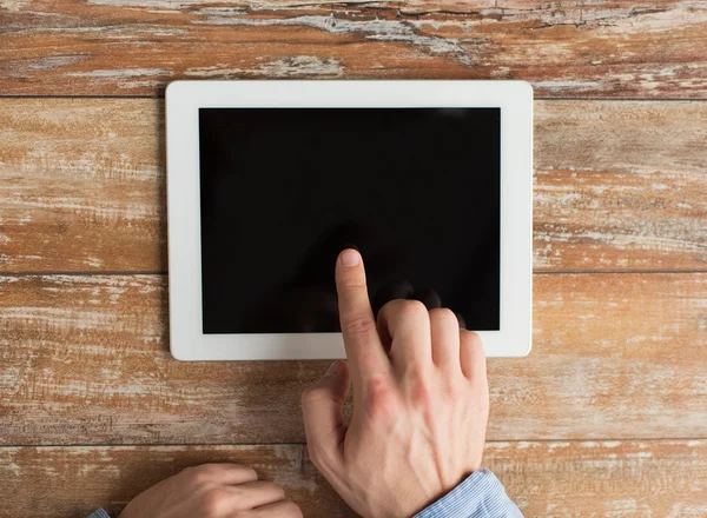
width (the tablet computer at pixel x=339, y=198) (cm) = 18.0
the tablet computer at pixel x=339, y=198 depth (cm) = 65.0
